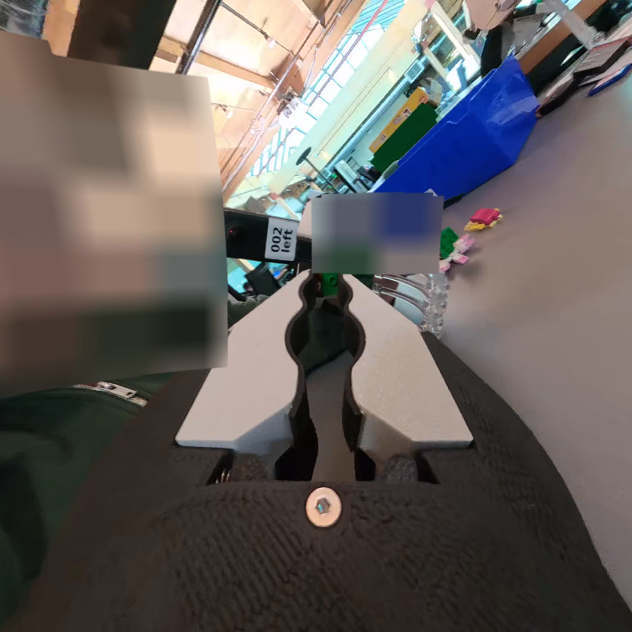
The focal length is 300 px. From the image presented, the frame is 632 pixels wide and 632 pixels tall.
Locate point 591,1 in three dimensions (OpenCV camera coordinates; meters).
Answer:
(0.483, -0.552, 0.475)

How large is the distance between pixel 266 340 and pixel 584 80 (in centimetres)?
59.9

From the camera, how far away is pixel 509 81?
1.333 ft

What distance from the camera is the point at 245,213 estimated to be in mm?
272

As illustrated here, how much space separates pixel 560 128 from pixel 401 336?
0.44 m

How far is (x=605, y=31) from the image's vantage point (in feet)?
1.70

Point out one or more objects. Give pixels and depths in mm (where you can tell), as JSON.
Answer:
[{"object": "blue bin", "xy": [472, 148], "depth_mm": 389}, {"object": "small bright green brick", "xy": [330, 285]}]

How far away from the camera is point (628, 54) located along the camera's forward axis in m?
0.33

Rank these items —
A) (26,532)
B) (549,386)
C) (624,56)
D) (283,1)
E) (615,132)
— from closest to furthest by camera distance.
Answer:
(549,386) → (26,532) → (615,132) → (624,56) → (283,1)

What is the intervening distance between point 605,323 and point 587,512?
8.7 cm

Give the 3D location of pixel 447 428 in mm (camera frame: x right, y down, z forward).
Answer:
(29, 25, 67)

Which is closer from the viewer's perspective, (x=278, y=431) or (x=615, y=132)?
(x=278, y=431)

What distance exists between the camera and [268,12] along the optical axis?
4.04m

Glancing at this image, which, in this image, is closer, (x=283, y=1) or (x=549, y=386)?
(x=549, y=386)

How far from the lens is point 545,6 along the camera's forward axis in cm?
52.7

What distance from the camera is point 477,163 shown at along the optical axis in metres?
0.40

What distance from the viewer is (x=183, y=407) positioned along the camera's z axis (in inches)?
2.92

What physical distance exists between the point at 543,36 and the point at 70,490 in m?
0.93
